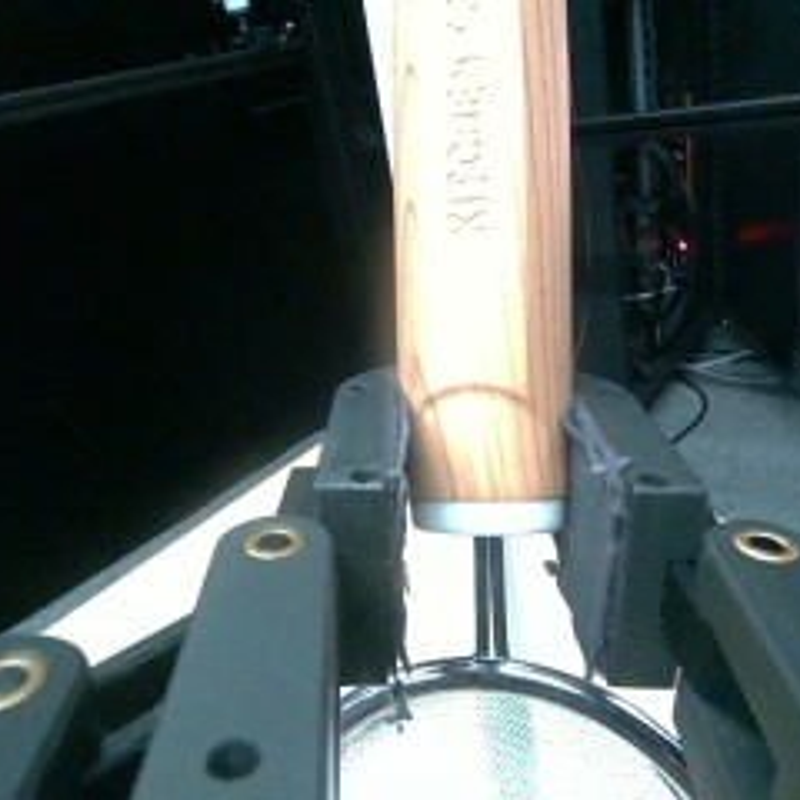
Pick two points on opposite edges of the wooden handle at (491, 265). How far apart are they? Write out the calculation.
Real size ~ 2.3 cm
Opposite edges: (398, 267), (568, 265)
Apparent size = sqrt((568 - 398)**2 + (267 - 265)**2) = 170 px
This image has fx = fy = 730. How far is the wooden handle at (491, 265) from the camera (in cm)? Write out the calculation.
Depth = focal length * real size / apparent size = 730 * 2.3 / 170 = 9.9 cm
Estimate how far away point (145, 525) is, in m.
1.28
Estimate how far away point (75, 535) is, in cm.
119.1
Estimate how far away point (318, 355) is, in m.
1.54
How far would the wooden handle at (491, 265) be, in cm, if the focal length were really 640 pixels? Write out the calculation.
Depth = focal length * real size / apparent size = 640 * 2.3 / 170 = 8.7 cm
